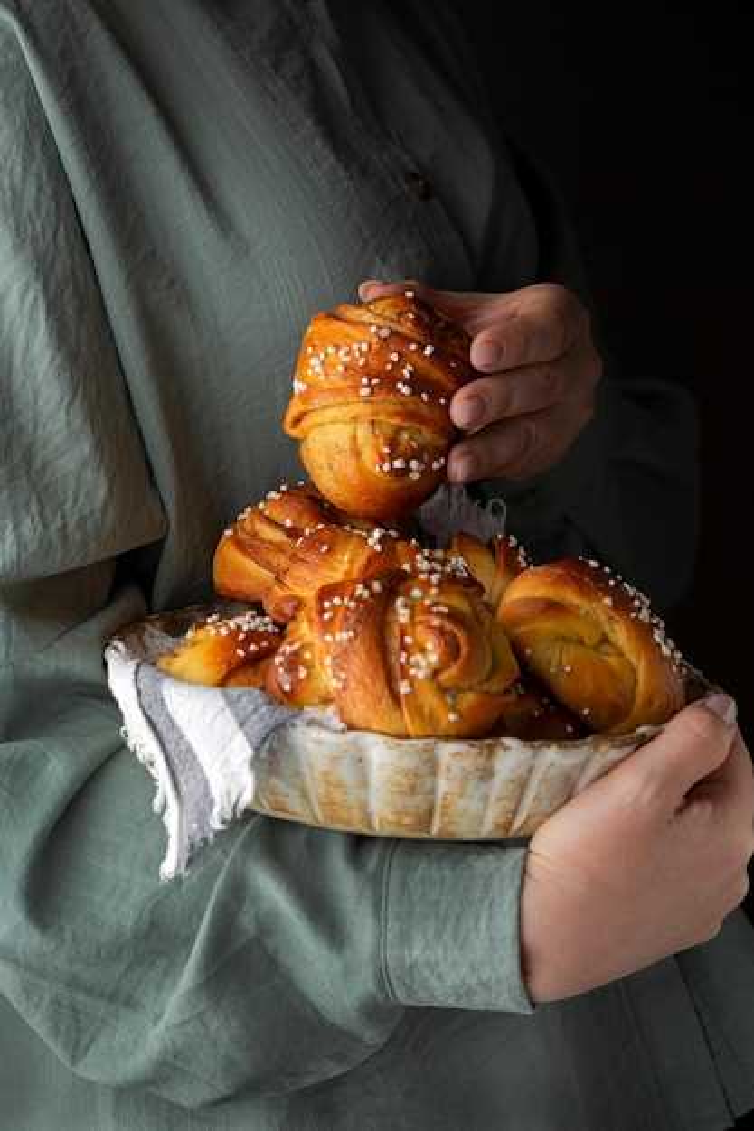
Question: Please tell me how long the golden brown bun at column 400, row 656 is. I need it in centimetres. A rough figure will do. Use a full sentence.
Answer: The span of the golden brown bun at column 400, row 656 along its longest direction is 10 centimetres.

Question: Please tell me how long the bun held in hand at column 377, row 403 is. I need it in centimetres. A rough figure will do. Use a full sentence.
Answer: The span of the bun held in hand at column 377, row 403 along its longest direction is 10 centimetres.

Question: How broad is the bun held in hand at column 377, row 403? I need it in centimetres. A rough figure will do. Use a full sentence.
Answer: To grasp the bun held in hand at column 377, row 403, the gripper must open about 7 centimetres.

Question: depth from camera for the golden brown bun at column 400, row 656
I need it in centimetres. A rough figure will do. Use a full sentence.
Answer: The golden brown bun at column 400, row 656 sits 105 centimetres from the camera.

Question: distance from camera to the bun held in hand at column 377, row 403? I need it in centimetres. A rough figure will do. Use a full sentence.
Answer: In this image, the depth of the bun held in hand at column 377, row 403 is roughly 112 centimetres.

